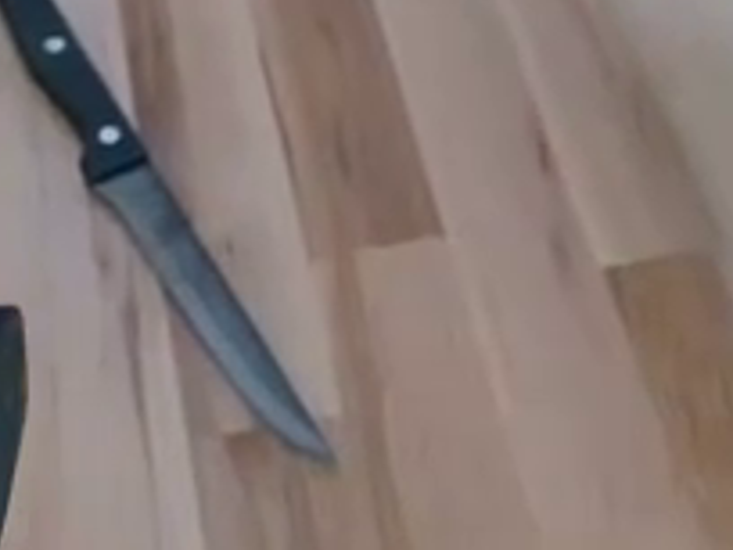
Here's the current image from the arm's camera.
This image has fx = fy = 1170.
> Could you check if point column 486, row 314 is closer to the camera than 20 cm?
Nope.
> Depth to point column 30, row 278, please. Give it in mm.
~337 mm.
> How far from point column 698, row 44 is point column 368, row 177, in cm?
~13.3 cm.
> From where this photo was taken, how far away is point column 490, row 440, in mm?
~333 mm.
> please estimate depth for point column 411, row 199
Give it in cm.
~36.6 cm.
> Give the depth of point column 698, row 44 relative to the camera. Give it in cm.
~40.9 cm.
